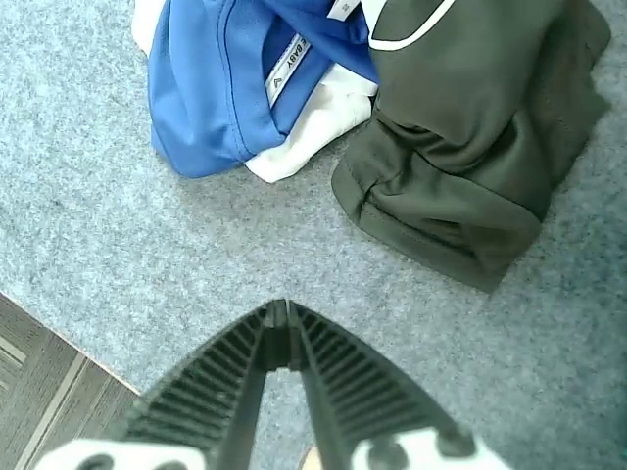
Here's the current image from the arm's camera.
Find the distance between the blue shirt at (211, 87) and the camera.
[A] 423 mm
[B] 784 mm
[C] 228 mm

C

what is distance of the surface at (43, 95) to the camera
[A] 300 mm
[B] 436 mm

A

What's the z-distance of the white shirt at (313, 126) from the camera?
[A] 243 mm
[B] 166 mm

A

